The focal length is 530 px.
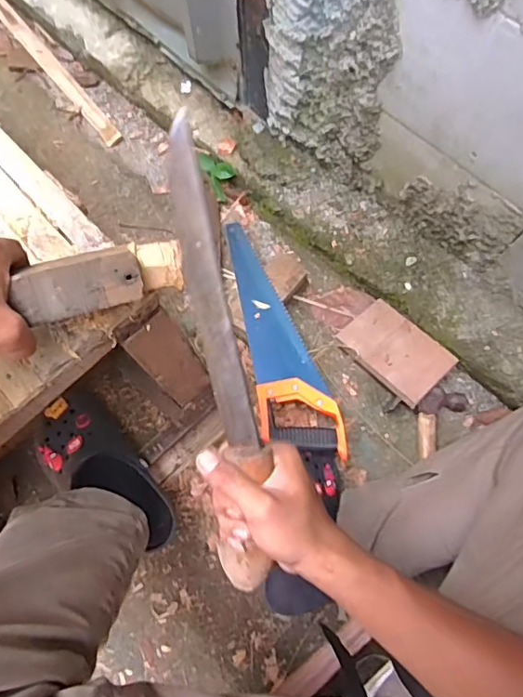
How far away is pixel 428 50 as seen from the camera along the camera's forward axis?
0.574 meters

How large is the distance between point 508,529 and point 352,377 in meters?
0.370

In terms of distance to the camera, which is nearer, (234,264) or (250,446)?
(250,446)

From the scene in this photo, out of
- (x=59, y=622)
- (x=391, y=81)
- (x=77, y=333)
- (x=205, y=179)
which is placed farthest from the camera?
(x=205, y=179)

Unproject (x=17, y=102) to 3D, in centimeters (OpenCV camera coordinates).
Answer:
(-47.2, -47.5, 101.8)

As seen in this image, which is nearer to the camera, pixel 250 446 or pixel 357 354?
pixel 250 446

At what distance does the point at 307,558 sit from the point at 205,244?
23.9cm

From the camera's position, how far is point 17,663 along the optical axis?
307 mm

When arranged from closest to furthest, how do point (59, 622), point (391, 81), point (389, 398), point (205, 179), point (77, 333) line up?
point (59, 622) → point (77, 333) → point (391, 81) → point (389, 398) → point (205, 179)

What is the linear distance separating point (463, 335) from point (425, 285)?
0.097m

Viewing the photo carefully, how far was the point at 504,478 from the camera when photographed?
23.03 inches

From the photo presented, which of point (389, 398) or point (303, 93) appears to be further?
point (389, 398)

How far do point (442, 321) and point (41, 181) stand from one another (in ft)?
2.018

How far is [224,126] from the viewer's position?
0.941 m

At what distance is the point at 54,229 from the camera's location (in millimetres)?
465

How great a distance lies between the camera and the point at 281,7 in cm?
67.0

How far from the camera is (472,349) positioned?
823mm

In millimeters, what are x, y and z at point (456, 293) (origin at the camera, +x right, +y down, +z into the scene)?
(308, -87, 833)

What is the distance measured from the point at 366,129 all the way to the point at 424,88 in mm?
133

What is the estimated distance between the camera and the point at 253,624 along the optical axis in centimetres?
76.9

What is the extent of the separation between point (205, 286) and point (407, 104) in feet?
1.457

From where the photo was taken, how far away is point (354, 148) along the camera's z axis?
79.1 cm

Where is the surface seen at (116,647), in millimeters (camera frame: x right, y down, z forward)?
(-211, 436, 765)
